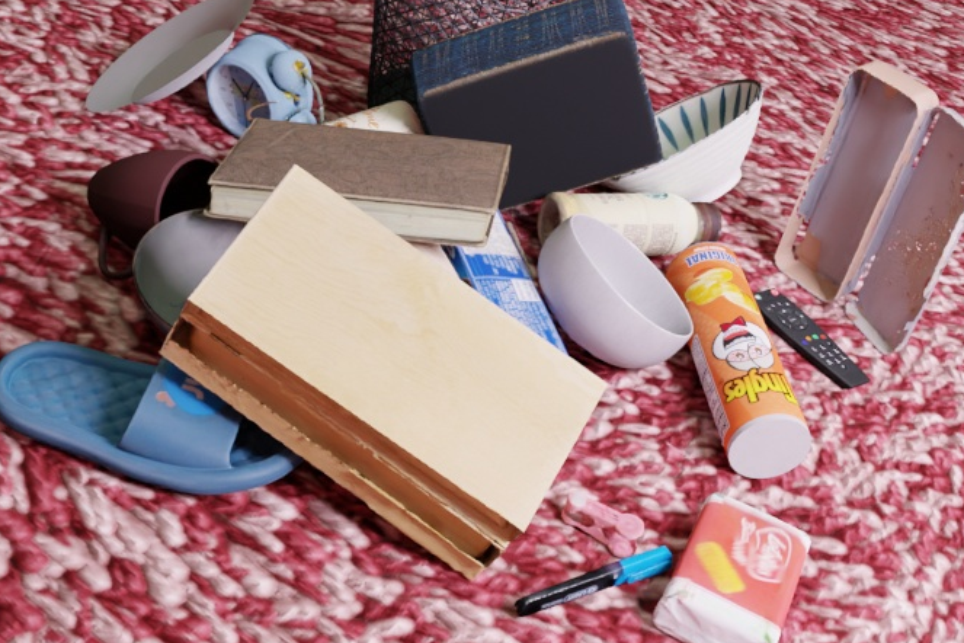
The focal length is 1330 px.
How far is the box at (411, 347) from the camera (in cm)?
84.8
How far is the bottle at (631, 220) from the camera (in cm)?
116.6
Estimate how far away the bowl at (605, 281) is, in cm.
104.2
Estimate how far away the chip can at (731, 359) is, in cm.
104.8
